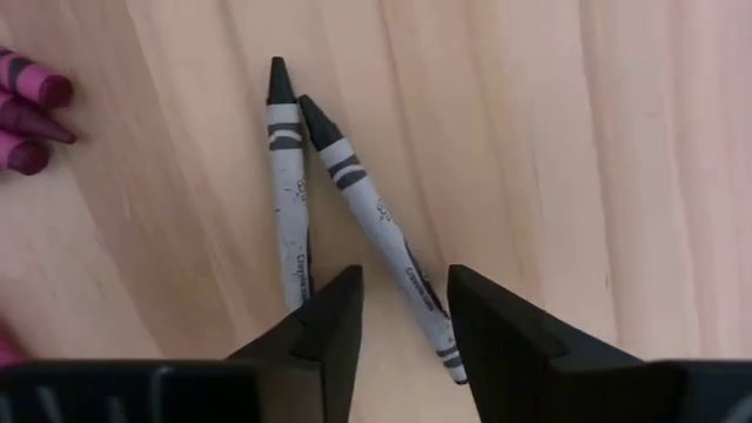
Q: If a sheet slid horizontally across the camera's lens and covered the maroon crayon seen at (29, 80) before the silvery grey crayon seen at (283, 115), which side did it come in from, left or right?
A: Left
Q: Would a gripper nudging the maroon crayon seen at (29, 80) straight to the image's vertical midline push it right or left?
A: Right
